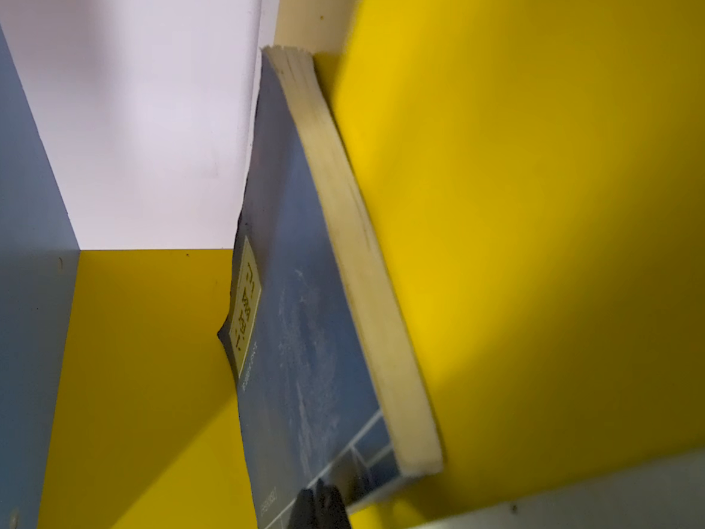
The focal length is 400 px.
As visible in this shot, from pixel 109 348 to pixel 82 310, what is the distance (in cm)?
3.3

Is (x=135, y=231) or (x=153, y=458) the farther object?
(x=135, y=231)

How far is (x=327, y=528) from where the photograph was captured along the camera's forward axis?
0.077 m

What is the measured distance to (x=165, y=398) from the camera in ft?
0.781

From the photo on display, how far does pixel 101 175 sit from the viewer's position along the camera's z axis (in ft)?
1.343

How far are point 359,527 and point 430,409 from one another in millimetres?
56

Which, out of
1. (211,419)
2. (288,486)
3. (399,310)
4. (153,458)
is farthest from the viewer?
(211,419)

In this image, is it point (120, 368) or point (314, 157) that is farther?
point (120, 368)

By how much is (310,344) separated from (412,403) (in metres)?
0.039

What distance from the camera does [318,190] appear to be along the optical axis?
0.322ft

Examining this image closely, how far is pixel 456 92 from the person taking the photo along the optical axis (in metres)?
0.066

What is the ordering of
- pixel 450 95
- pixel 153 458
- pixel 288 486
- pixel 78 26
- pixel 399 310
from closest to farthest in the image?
1. pixel 450 95
2. pixel 399 310
3. pixel 288 486
4. pixel 153 458
5. pixel 78 26

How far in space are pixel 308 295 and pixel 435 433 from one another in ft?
0.155

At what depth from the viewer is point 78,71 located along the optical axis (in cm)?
33.3

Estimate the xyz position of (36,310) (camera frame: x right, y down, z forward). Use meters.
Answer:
(-0.166, 0.023, 0.196)

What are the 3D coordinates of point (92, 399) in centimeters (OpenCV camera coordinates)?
(-15.7, 7.6, 22.5)

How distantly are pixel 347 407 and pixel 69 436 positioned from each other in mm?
206

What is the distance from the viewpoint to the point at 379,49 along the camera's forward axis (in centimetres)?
8.8

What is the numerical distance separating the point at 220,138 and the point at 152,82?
3.12 inches

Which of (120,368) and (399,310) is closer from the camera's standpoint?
(399,310)

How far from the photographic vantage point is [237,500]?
21.9 cm

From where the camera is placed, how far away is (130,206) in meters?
0.448

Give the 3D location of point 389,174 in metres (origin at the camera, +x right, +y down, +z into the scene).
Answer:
(0.008, -0.018, 0.089)
